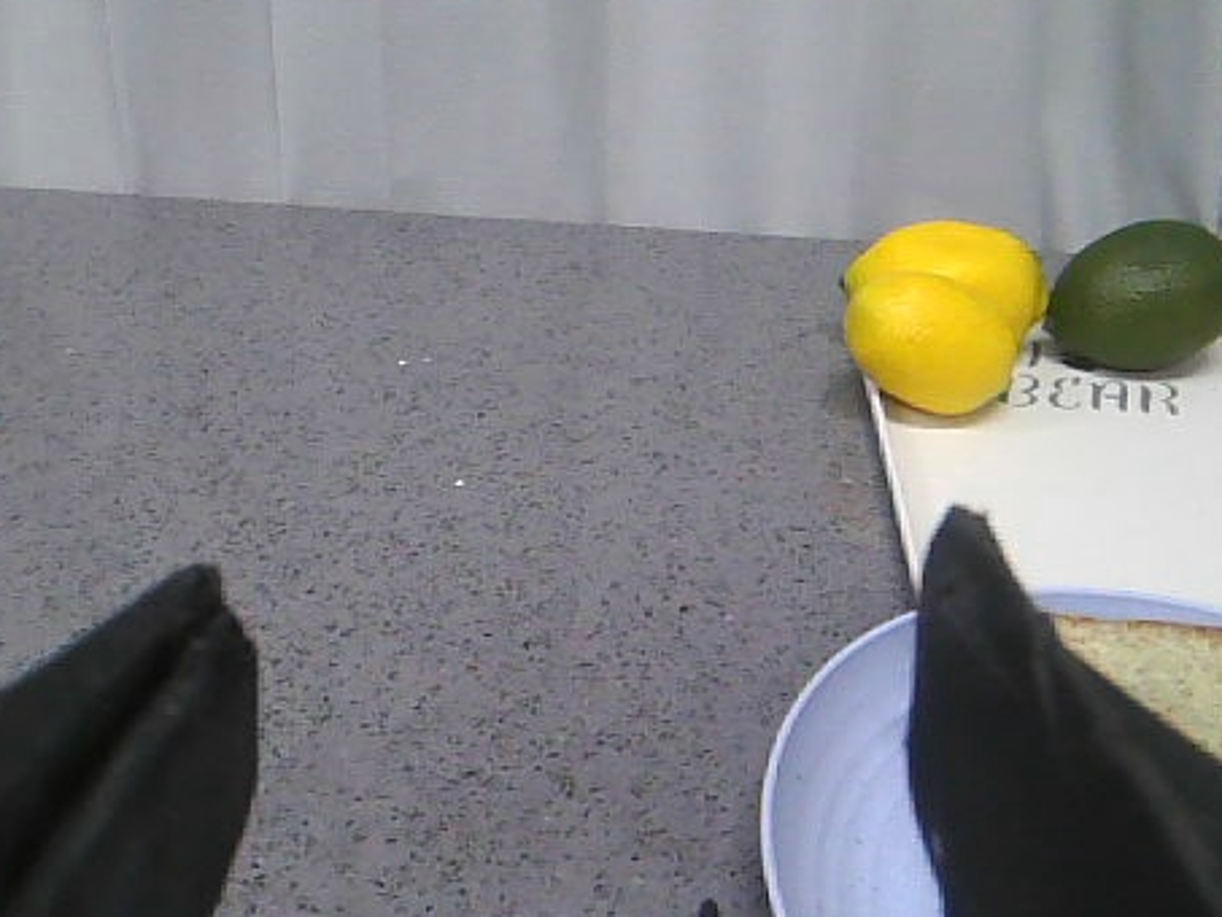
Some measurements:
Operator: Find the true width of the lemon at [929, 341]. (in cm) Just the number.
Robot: 6.9
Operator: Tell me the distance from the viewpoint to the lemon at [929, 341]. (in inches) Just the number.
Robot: 21.4
